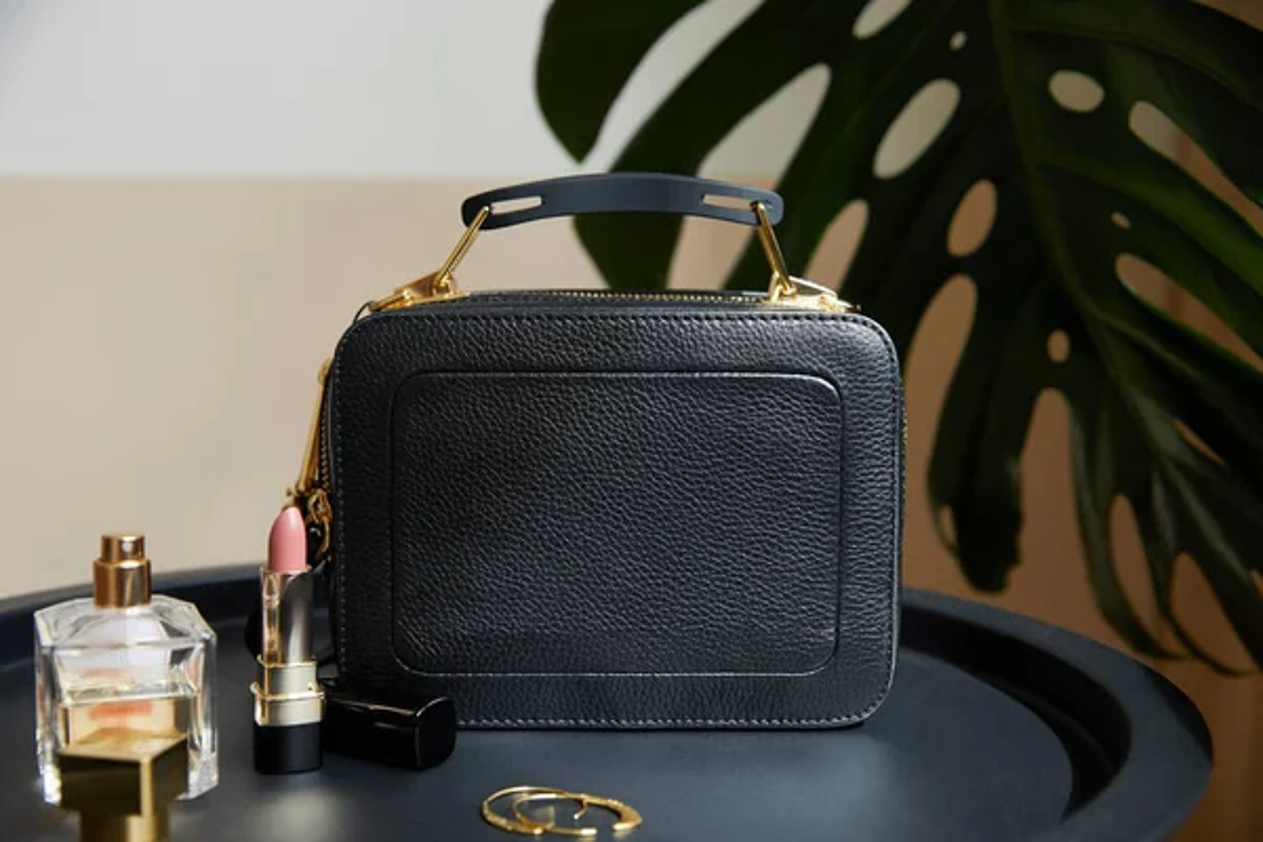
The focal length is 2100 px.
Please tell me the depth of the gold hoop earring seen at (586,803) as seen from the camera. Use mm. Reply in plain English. The z-distance from the camera to the gold hoop earring seen at (586,803) is 697 mm.
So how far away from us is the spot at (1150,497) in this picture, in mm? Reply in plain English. From where the picture was taken, the spot at (1150,497) is about 990 mm away.
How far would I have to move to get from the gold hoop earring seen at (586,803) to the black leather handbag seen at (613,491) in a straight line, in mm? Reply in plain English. distance from the gold hoop earring seen at (586,803) to the black leather handbag seen at (613,491) is roughly 121 mm
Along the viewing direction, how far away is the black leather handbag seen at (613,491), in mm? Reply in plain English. From where the picture was taken, the black leather handbag seen at (613,491) is about 761 mm away.
